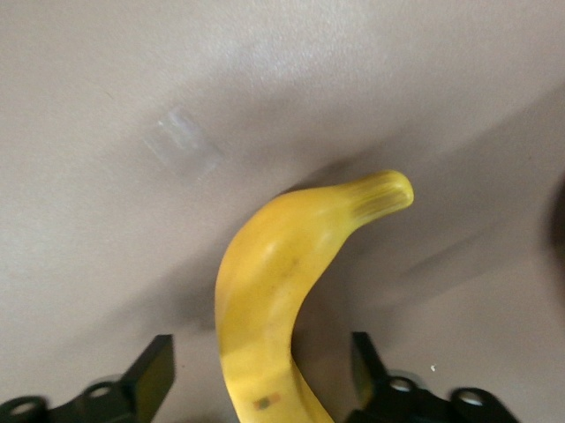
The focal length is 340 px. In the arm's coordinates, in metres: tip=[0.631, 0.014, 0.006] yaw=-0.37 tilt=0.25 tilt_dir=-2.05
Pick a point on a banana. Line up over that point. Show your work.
Banana: pixel (277, 256)
Spot straight below the gripper: (263, 344)
Offset right in the picture ≈ 0.009 m
Offset up in the picture ≈ 0.056 m
Picture right, in the arm's axes = (cos(yaw), sin(yaw)) = (cos(-0.37), sin(-0.37)) = (0.932, -0.362)
Picture up, in the arm's axes = (-sin(yaw), cos(yaw)) = (0.362, 0.932)
Move = offset right * picture right + offset up * picture up = 0.009 * (0.932, -0.362) + 0.056 * (0.362, 0.932) = (0.029, 0.049) m
Target = tip + move = (0.631, 0.014) + (0.029, 0.049) = (0.660, 0.063) m
Length of the move = sqrt(0.029^2 + 0.049^2) = 0.057 m
Already lined up (within 0.02 m)? 0.057 >= 0.02, so no
